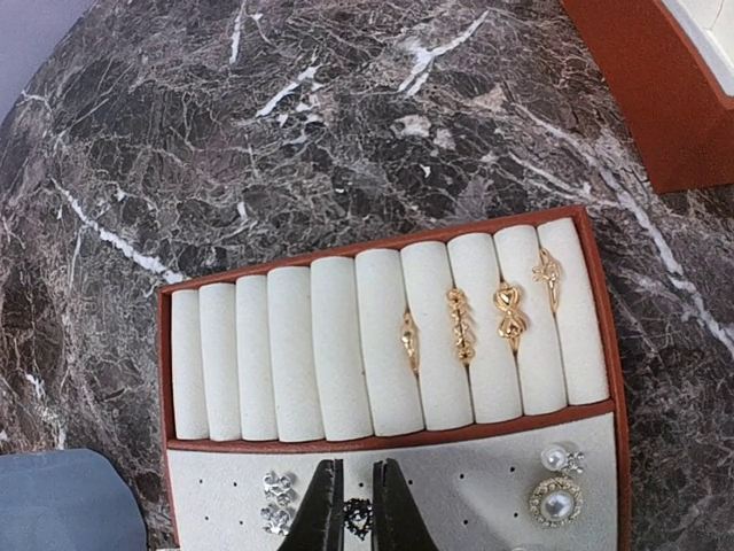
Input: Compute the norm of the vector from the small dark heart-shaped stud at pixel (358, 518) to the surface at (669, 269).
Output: Approx. 13.2 centimeters.
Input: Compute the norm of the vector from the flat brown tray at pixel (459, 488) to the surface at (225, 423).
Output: Approx. 7.8 centimeters.
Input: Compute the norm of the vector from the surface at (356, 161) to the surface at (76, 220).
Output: Approx. 18.9 centimeters.
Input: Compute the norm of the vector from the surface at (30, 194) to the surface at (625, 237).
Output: Approx. 39.2 centimeters.
